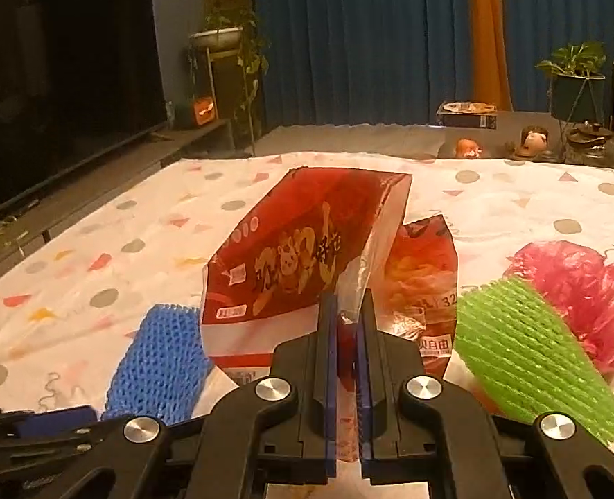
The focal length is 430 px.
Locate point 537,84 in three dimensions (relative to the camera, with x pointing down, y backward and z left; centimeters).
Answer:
(-117.1, -262.0, -166.9)

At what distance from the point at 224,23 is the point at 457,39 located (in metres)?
1.670

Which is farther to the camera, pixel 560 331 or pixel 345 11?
pixel 345 11

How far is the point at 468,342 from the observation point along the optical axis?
211 mm

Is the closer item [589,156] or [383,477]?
[383,477]

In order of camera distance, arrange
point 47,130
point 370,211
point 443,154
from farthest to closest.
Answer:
1. point 47,130
2. point 443,154
3. point 370,211

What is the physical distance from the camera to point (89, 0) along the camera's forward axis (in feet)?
4.538

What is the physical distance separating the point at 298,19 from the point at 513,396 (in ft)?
10.912

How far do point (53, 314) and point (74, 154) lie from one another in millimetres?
1430

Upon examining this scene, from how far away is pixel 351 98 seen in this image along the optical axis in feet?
10.284

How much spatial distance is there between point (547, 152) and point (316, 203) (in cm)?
114.8

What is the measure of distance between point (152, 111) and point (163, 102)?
8.7 centimetres

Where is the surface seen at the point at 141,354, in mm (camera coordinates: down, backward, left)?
(78, -290, 121)

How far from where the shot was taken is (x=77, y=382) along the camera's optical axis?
10.90 inches

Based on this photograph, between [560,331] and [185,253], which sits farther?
[185,253]

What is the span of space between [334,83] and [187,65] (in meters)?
1.257

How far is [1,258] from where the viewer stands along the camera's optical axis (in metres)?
1.011

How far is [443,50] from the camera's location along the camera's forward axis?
2.736 metres

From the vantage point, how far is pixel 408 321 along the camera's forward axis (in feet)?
0.485

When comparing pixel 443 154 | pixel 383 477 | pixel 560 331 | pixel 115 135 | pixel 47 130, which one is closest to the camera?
pixel 383 477

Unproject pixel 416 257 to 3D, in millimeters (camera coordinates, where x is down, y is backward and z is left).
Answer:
(3, -156, -41)

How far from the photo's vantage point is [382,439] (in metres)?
0.077

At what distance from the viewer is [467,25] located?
259.0 cm
